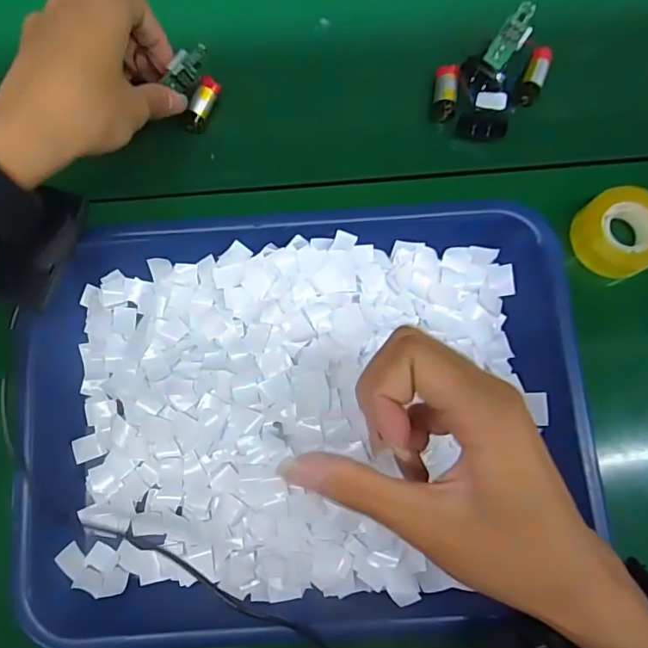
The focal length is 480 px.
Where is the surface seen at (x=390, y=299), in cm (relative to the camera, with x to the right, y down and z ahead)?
(4.1, -1.5, 31.9)

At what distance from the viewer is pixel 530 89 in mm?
380

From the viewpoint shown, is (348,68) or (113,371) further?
(348,68)

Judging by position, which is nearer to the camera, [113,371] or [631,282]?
[113,371]

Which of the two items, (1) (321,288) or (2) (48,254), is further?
(1) (321,288)

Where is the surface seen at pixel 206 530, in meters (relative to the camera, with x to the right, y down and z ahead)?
(-0.073, 0.128, 0.283)

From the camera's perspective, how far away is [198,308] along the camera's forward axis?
32.0 centimetres

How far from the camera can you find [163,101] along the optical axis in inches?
12.51

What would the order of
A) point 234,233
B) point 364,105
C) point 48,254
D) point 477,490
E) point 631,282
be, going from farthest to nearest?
point 364,105, point 631,282, point 234,233, point 48,254, point 477,490

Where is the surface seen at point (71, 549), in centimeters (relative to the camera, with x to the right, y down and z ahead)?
(-15.5, 13.8, 27.1)

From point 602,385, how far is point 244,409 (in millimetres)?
271

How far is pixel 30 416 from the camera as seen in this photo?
0.270 m

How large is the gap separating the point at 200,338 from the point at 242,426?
0.065 metres

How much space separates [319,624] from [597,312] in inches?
11.92

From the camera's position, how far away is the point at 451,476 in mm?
187

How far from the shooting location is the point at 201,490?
0.949 ft

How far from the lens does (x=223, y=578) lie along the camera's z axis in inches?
10.86

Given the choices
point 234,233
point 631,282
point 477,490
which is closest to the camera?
point 477,490

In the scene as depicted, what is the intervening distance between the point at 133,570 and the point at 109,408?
0.339 ft

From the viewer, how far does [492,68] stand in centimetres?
36.9

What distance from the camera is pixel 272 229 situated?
31.0cm

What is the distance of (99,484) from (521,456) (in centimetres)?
24.5

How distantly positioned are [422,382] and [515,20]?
0.991ft
